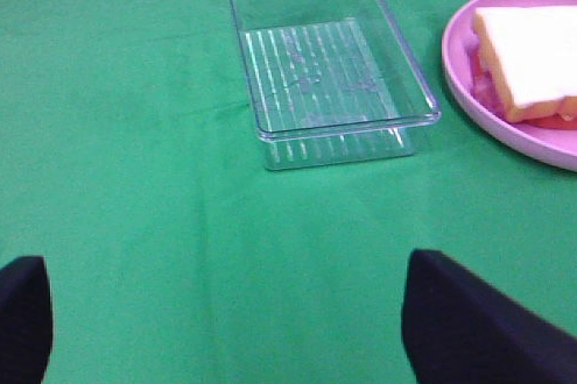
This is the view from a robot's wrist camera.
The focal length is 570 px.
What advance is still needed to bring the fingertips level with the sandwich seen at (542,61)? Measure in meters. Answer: about 0.332 m
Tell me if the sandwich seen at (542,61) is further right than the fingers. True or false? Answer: true
